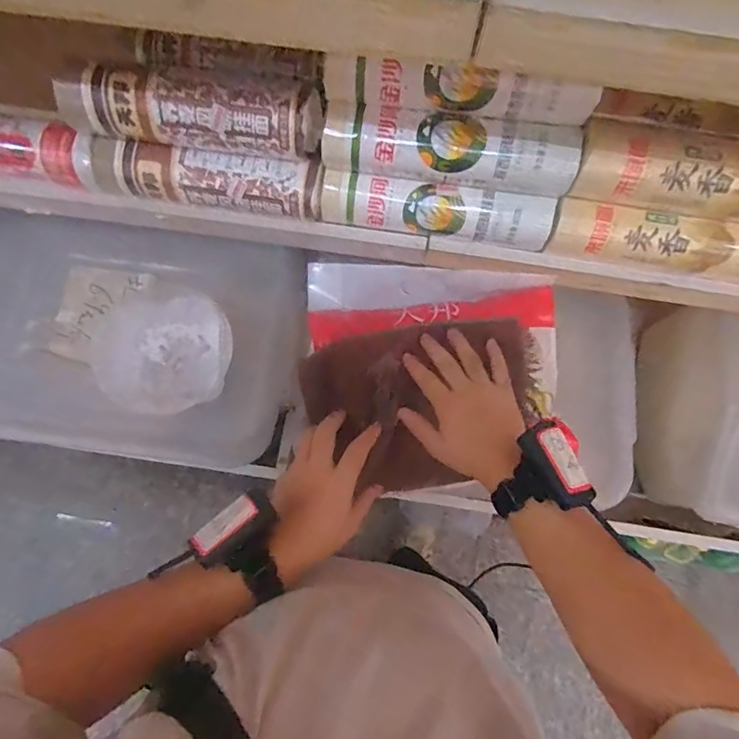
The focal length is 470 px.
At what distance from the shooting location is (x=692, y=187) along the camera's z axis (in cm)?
42.6

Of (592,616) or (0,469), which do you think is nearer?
(592,616)

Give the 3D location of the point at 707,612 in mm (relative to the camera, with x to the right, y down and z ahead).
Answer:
(954, 685, 1322)

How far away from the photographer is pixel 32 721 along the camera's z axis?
285mm

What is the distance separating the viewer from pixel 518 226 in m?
0.479

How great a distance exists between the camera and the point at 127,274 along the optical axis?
2.080 ft

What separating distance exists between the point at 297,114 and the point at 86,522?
1358mm

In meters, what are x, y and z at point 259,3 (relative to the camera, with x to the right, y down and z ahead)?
(-0.063, -0.210, 0.268)

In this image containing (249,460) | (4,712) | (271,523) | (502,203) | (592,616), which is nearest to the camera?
(4,712)

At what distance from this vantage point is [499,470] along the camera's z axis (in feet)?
1.509

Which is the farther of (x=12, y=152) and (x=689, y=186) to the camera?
(x=12, y=152)

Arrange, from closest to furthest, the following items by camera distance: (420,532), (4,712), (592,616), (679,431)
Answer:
(4,712) < (592,616) < (679,431) < (420,532)

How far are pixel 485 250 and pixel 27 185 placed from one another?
0.515 meters

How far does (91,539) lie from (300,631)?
1284 millimetres

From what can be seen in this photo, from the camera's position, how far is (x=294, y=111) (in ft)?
1.396

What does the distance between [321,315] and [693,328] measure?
22.87 inches

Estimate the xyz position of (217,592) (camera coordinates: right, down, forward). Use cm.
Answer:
(-12.7, 18.6, 39.1)

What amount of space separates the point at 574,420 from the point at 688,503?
8.95 inches

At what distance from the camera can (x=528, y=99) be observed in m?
0.410

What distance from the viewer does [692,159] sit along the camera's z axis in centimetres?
41.7

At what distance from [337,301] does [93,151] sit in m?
0.300

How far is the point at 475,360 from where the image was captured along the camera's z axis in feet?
1.680

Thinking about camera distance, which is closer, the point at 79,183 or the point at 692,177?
the point at 692,177
